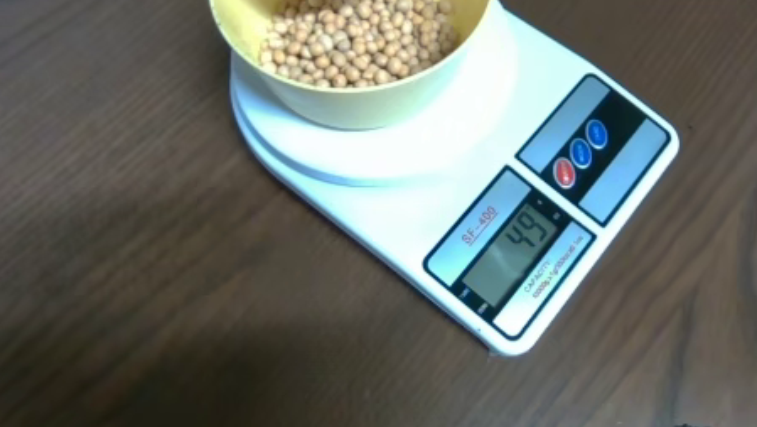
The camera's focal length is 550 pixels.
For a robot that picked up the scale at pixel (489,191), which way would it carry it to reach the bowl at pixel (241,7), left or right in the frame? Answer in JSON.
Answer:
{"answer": "left"}
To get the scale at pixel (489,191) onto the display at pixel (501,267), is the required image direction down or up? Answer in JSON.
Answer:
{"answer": "down"}
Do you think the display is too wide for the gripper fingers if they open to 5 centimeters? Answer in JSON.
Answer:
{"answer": false}
